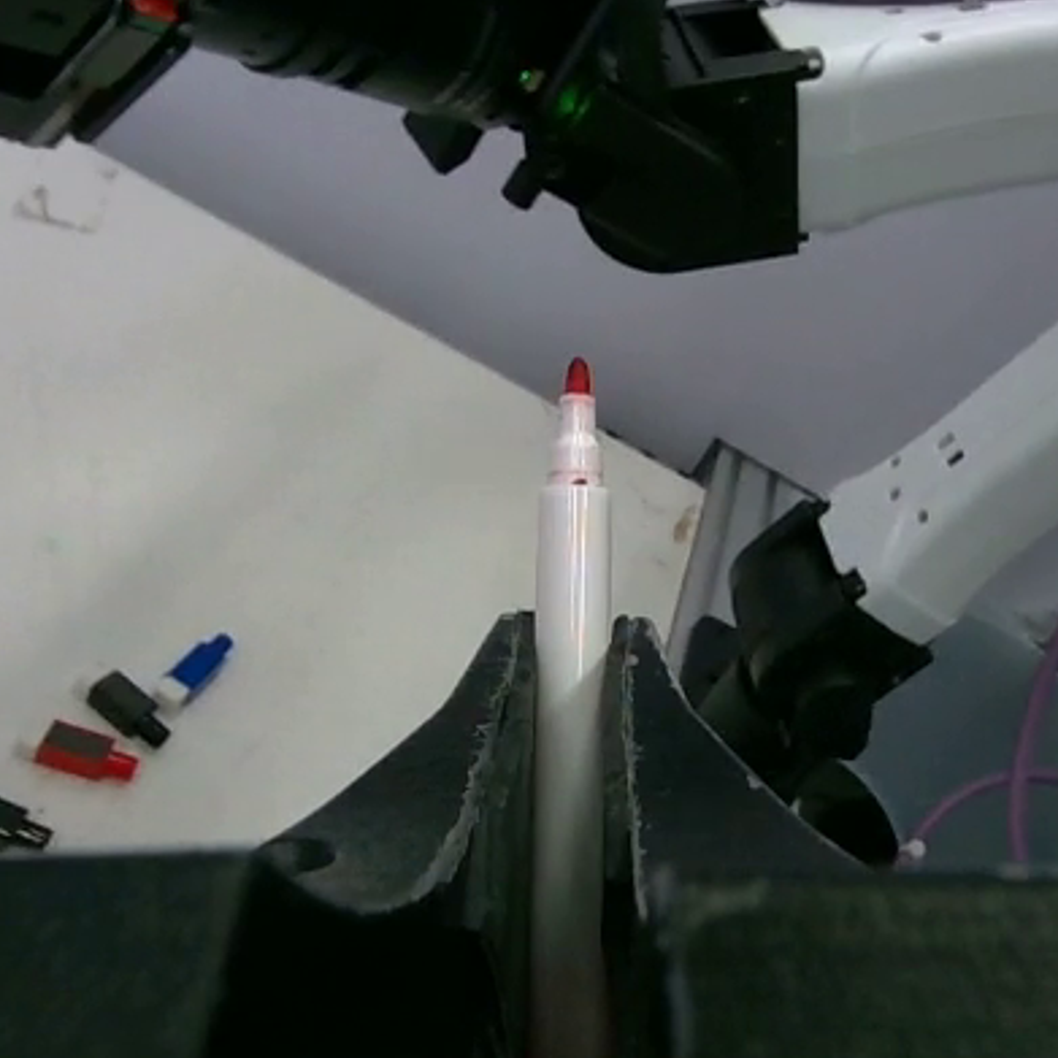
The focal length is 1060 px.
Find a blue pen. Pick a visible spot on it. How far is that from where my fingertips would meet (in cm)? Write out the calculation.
Where the fingertips would meet: at (597, 632), depth ≈ 14.8 cm
Blue pen: at (185, 680), depth ≈ 42.6 cm
Forward = object depth − fingertip depth = 42.6 − 14.8 = 27.8 cm
Right of the fingertips ≈ -18.3 cm
Down from the fingertips ≈ 6.6 cm
Total distance = √(forward² + right² + down²) = √(27.8² + (-18.3)² + 6.6²) = 33.9 cm
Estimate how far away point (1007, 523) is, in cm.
40.7
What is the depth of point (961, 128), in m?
0.30
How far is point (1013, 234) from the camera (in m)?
0.68
